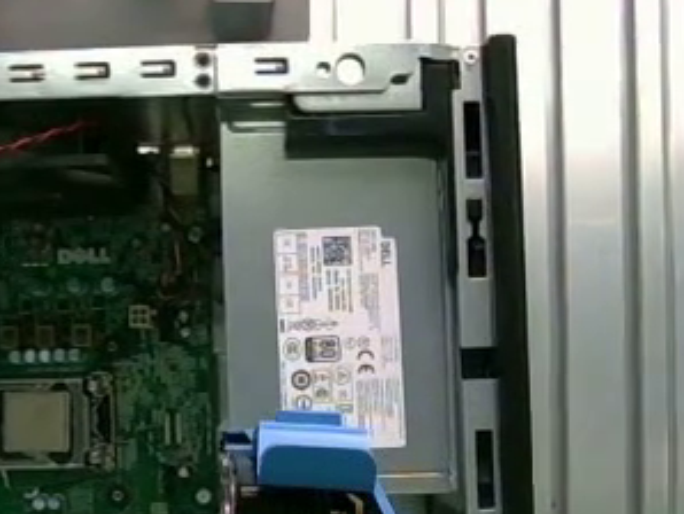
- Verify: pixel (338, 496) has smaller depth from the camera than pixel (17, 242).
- yes
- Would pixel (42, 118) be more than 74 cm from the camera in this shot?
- no
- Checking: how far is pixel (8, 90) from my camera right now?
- approximately 30.2 cm
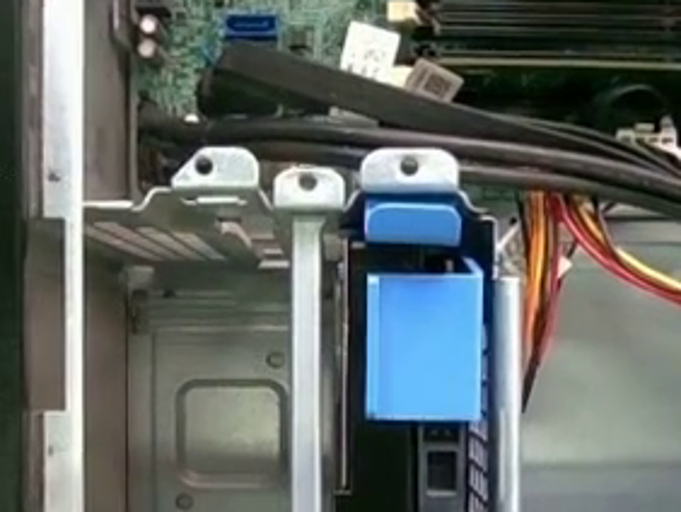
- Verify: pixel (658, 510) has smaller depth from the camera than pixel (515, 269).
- no
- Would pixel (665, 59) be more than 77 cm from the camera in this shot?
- no
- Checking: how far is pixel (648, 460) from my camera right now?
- approximately 32.4 cm
